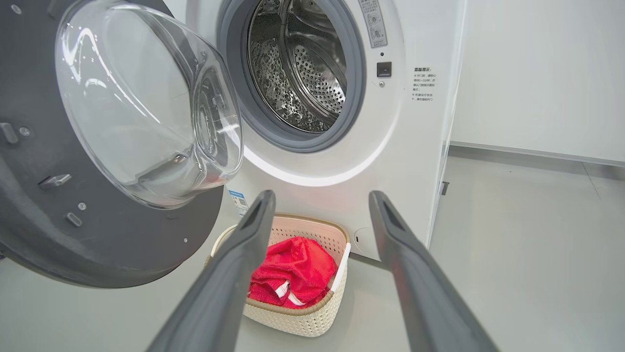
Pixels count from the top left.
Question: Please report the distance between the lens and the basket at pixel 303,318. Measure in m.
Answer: around 0.365 metres

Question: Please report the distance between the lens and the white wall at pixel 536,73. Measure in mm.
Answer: around 623 millimetres

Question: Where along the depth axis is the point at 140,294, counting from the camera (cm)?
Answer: around 57.9 centimetres

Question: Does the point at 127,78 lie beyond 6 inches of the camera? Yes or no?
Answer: yes

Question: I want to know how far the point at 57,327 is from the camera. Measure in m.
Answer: around 0.531 metres

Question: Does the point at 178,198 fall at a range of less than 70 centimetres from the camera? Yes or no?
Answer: yes

